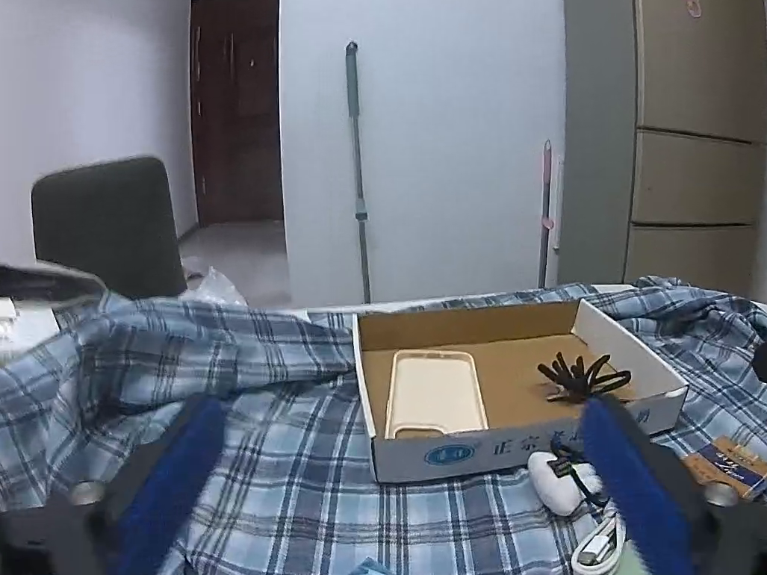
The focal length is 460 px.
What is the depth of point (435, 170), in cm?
147.4
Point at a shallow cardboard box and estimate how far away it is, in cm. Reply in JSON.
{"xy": [629, 342], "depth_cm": 37.6}
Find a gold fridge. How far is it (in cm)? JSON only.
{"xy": [681, 78], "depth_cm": 96.0}
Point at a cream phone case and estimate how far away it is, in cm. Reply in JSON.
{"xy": [435, 390], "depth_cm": 37.2}
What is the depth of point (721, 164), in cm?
104.3
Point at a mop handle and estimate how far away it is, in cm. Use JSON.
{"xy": [358, 166], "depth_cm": 143.1}
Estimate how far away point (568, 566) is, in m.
0.200
